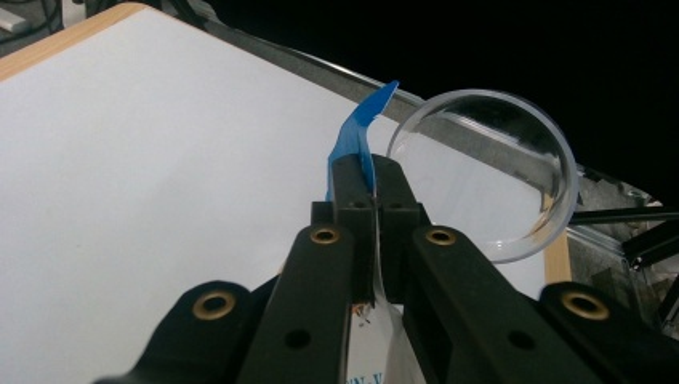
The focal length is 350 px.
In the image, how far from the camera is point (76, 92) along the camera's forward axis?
0.304m

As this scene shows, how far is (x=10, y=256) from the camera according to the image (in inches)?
8.52

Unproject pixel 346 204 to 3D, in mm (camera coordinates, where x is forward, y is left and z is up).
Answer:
(89, -2, -3)

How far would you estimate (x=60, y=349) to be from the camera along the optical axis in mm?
196

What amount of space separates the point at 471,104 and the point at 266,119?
0.243 metres

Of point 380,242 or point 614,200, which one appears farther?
point 614,200

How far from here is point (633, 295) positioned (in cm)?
127.0

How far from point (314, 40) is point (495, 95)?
1.300 metres

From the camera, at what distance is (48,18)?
130.5 cm

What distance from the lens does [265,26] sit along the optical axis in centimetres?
133.2

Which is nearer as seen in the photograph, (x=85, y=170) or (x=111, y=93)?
(x=85, y=170)

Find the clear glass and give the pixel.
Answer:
(489,172)

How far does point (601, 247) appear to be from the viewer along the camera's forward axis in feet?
4.526

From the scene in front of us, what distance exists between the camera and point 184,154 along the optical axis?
0.973ft

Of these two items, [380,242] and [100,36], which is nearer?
[380,242]

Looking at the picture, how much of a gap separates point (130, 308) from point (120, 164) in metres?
0.119

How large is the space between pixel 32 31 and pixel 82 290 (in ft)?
4.913

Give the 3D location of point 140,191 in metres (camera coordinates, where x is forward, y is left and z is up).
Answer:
(0.266, 0.153, 0.000)
